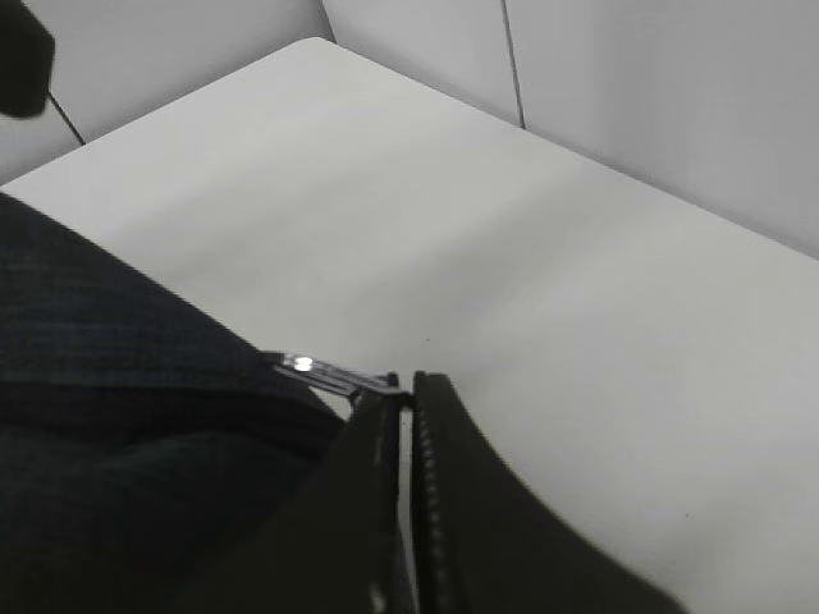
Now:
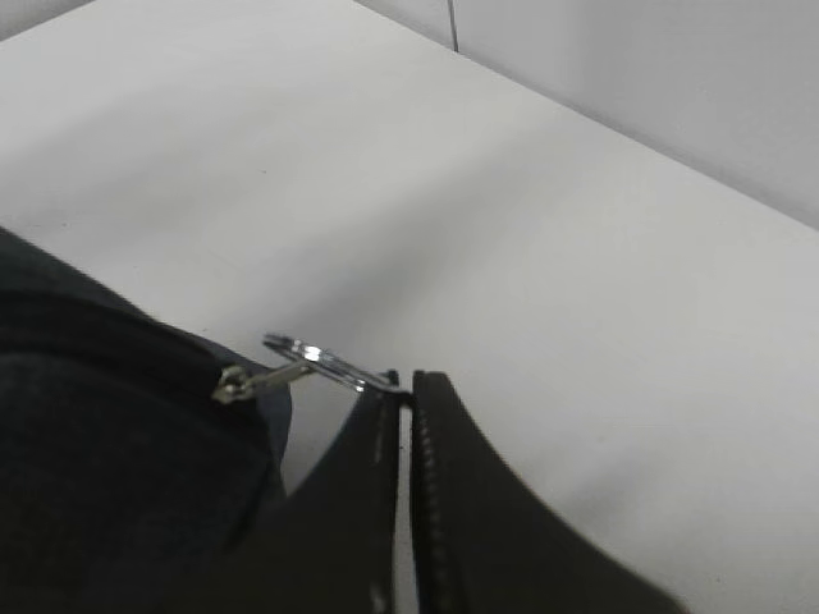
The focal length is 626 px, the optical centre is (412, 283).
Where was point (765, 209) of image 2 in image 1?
out of view
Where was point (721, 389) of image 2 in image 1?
out of view
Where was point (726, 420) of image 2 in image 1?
out of view
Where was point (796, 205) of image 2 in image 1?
out of view
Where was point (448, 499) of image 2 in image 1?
on the gripper
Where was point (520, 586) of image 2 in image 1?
on the gripper
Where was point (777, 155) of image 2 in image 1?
out of view
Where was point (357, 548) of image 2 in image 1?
on the gripper
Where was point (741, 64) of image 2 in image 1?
out of view
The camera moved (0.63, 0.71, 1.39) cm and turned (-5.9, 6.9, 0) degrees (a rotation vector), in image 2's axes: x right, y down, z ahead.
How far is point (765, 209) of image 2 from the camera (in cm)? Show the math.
In image 1: out of view, so can't triangulate
Estimated depth ≈ 32.3 cm
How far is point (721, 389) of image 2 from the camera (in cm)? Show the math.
In image 1: out of view, so can't triangulate
Estimated depth ≈ 26.7 cm
